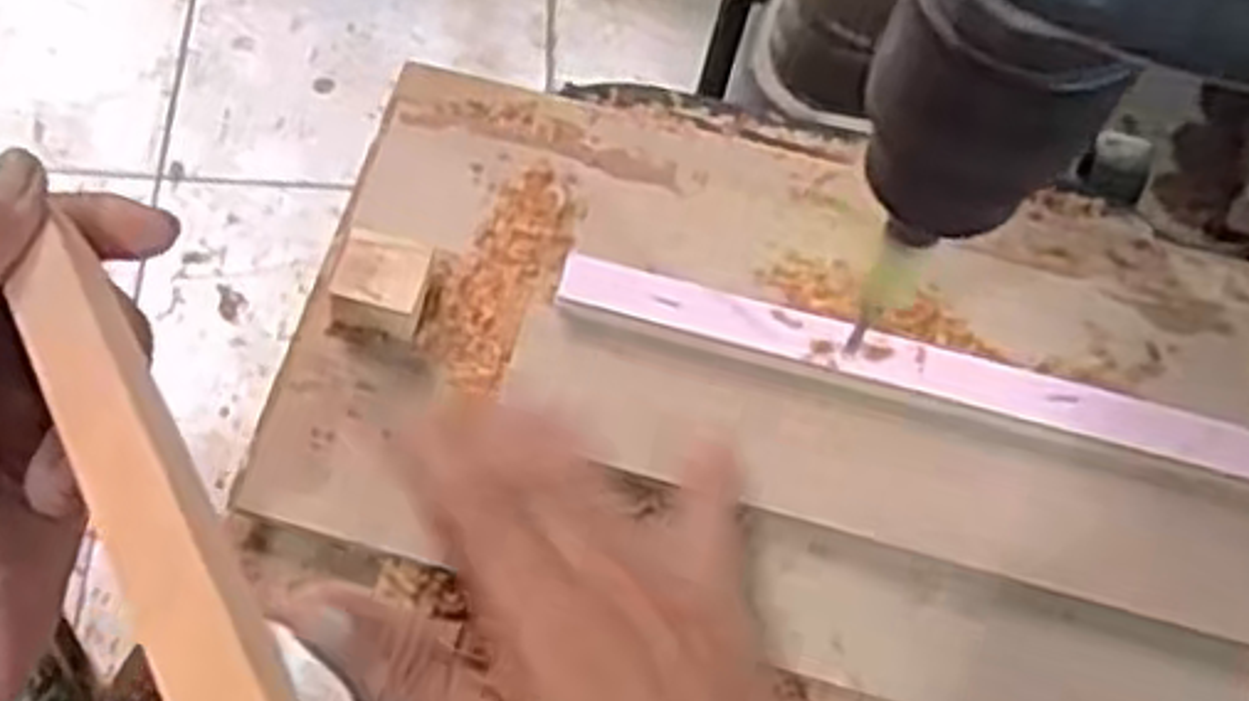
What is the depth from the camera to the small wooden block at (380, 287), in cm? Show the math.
Edge pixels: (392, 237), (366, 336)
Physical size across the view ≈ 3.2 cm
Apparent size = sqrt((392 - 366)^2 + (336 - 237)^2) = 102 px
Focal length ≈ 1450 px
Depth = focal length * physical size / apparent size = 1450 * 3.2 / 102 = 45.5 cm
